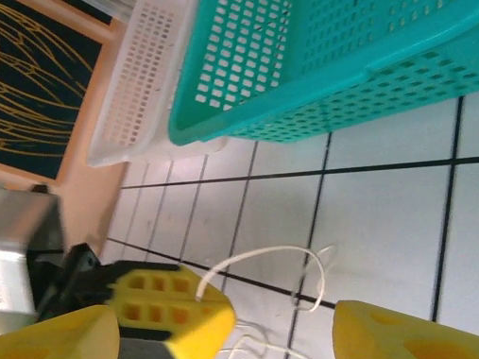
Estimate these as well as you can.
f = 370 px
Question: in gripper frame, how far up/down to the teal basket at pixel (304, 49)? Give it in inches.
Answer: up by 1.1 inches

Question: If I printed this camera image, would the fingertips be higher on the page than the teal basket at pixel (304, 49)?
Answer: no

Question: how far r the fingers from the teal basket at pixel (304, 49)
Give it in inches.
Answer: about 13.0 inches

